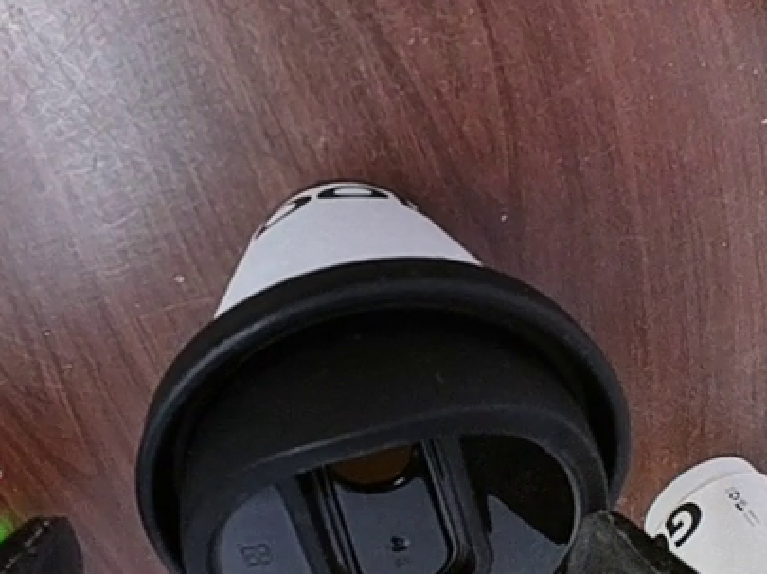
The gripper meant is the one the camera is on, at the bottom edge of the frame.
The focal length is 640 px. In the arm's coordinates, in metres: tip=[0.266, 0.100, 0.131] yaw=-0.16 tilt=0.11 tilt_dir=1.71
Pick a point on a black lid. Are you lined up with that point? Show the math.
Black lid: at (383, 444)
Going straight down, the gripper lands at: (325, 561)
Gap right in the picture ≈ 0.008 m
Gap up in the picture ≈ 0.028 m
Picture right, in the arm's axes = (cos(yaw), sin(yaw)) = (cos(-0.16), sin(-0.16)) = (0.987, -0.159)
Picture up, in the arm's axes = (-sin(yaw), cos(yaw)) = (0.159, 0.987)
Move = gap right × picture right + gap up × picture up = 0.008 × (0.987, -0.159) + 0.028 × (0.159, 0.987) = (0.012, 0.026) m
New position = tip + move = (0.266, 0.100) + (0.012, 0.026) = (0.278, 0.126) m
Distance to move = √(0.012² + 0.026²) = 0.029 m
Lined up (within 0.02 m)? 0.029 ≥ 0.02, so no
